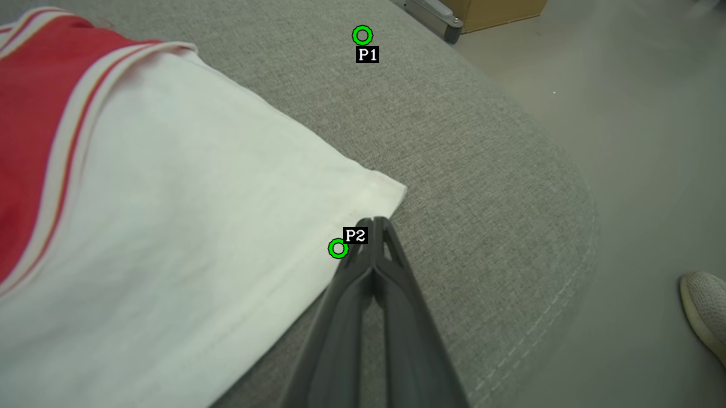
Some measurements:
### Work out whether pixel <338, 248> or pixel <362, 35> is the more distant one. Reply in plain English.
The farther one is pixel <362, 35>.

